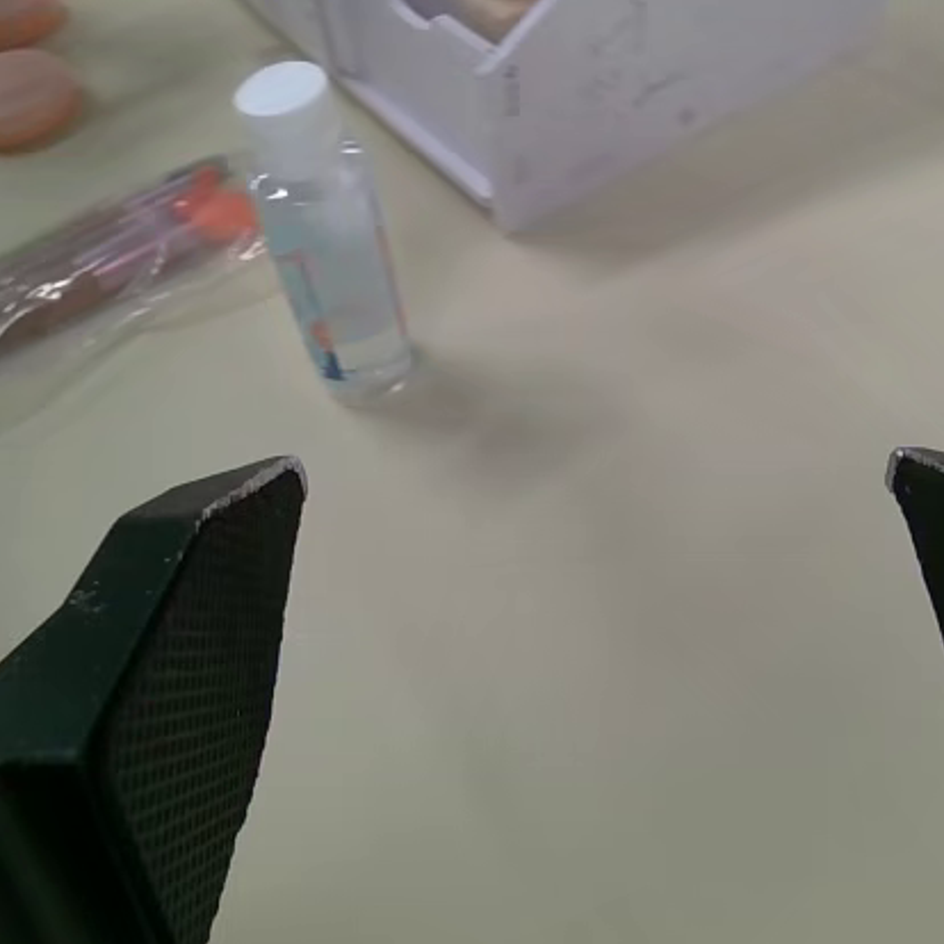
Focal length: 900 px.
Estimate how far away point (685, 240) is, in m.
0.328
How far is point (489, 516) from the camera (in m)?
0.259
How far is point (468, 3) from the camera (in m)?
0.300
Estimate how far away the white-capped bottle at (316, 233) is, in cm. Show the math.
True size ≈ 3.2 cm
Endpoints: (268, 248), (379, 214)
Apparent size = √((379 − 268)² + (248 − 214)²) = 116 px
Distance from the camera = focal length × true size ÷ apparent size = 900 × 3.2 ÷ 116 = 24.8 cm
